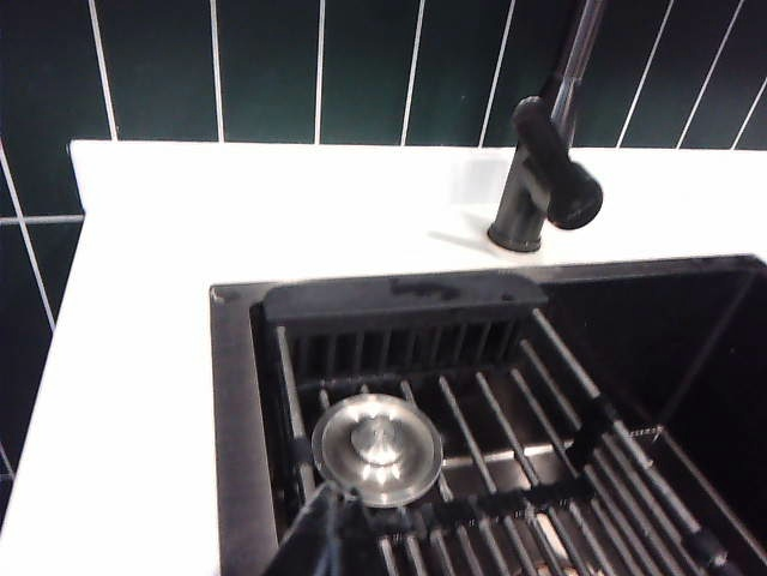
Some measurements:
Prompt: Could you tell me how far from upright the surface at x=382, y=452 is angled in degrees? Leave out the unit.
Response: 80

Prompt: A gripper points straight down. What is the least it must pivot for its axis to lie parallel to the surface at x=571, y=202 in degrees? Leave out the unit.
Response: 6

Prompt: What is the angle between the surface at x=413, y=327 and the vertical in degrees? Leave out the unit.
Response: 6

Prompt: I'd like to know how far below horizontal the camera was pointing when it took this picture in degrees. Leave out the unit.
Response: 35

